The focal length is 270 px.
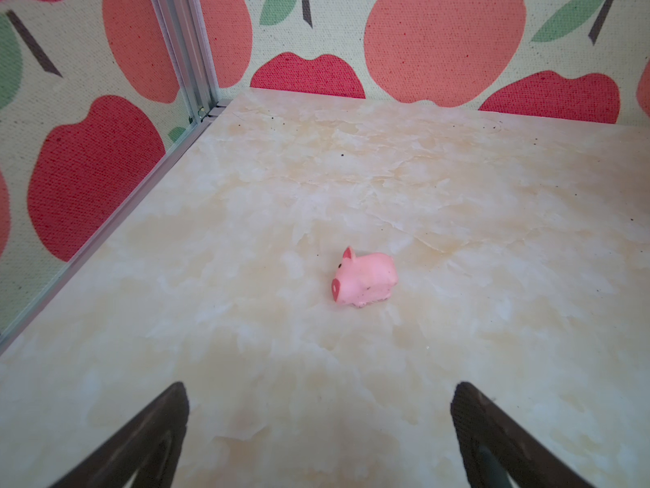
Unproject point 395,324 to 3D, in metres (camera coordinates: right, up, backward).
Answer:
(0.046, -0.050, -0.182)

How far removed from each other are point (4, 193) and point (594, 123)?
630mm

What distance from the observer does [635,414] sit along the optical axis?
0.504 feet

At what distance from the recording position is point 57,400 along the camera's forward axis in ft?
0.490

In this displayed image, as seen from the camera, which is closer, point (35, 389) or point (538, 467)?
point (538, 467)

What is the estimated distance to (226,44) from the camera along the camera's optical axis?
37.8 cm

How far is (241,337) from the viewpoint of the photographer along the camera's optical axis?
0.174 meters

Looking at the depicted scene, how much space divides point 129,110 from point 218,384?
310mm

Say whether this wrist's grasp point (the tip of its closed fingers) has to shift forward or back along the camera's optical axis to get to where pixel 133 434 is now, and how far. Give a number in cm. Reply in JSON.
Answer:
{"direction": "back", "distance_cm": 2.6}

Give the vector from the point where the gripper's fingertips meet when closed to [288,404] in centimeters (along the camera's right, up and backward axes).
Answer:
(-1.8, -3.3, -5.6)

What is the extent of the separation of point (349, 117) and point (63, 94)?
0.964ft

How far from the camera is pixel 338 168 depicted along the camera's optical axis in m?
0.290

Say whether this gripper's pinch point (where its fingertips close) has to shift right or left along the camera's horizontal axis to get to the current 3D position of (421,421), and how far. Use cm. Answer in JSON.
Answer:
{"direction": "right", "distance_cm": 5.3}

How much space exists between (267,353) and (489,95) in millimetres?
419

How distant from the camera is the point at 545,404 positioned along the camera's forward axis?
0.155 meters

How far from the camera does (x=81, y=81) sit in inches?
9.86

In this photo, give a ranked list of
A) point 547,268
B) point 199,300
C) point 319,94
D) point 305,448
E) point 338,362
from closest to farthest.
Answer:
point 305,448, point 338,362, point 199,300, point 547,268, point 319,94

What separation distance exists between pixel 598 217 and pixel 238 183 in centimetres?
33.6

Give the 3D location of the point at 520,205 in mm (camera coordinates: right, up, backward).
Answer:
(184, 34, -259)

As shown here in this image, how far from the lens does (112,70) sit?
28.0 cm

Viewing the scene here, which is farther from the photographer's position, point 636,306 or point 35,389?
point 636,306

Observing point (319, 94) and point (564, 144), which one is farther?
point (319, 94)

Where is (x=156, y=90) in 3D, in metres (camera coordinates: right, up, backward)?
(-0.216, 0.183, -0.342)

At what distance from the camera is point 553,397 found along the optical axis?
158 millimetres

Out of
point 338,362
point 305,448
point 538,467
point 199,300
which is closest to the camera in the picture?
point 538,467

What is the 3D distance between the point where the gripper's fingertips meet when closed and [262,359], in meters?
0.081

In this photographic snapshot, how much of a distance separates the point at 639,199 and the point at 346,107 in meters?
0.326
